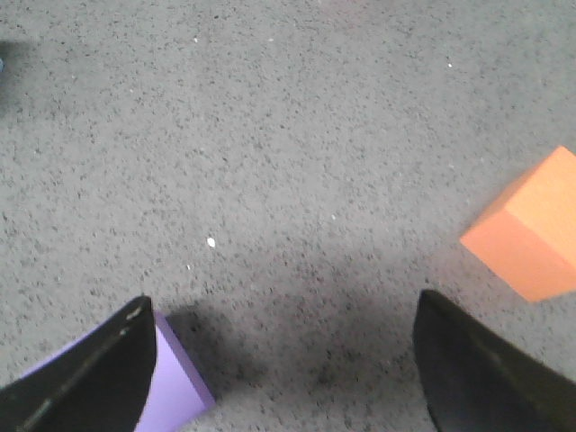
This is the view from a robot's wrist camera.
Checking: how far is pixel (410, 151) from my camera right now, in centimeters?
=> 32.7 cm
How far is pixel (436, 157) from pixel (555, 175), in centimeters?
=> 8.5 cm
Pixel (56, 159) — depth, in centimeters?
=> 30.5 cm
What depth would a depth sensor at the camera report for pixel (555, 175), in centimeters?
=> 25.6 cm
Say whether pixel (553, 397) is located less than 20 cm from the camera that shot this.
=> yes
